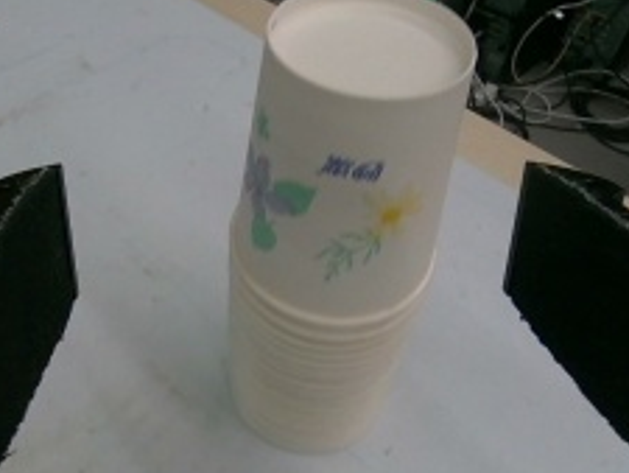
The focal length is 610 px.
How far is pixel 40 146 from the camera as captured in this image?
386 mm

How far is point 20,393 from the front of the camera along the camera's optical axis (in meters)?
0.082

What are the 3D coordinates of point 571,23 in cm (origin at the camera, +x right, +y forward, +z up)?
(62.0, 155.6, 51.9)

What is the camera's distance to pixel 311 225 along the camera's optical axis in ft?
0.552

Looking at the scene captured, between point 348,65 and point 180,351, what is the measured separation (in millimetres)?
193

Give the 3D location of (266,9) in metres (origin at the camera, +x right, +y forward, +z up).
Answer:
(-0.044, 0.546, 0.205)

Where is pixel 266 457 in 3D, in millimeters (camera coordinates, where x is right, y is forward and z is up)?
(-22, 268, -98)

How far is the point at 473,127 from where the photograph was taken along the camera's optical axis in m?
0.462

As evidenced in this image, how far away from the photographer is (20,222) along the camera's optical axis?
84 millimetres

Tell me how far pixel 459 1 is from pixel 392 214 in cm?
159.8

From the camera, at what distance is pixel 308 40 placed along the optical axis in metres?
0.156

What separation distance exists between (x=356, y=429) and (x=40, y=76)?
0.347 metres

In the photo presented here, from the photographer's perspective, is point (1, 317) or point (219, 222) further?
point (219, 222)

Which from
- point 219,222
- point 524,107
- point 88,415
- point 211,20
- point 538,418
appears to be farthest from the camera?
point 524,107

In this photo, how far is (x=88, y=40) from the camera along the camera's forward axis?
0.474 m

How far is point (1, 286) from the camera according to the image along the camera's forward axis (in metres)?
0.077

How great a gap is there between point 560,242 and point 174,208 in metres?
0.286

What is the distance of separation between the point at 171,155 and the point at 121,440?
0.193m

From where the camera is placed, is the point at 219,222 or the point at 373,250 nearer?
the point at 373,250

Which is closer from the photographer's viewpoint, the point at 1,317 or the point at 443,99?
the point at 1,317

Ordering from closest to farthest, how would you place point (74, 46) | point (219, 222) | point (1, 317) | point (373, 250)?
point (1, 317)
point (373, 250)
point (219, 222)
point (74, 46)

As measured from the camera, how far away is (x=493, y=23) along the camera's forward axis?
1.491 m

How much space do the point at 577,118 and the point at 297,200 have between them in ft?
4.943
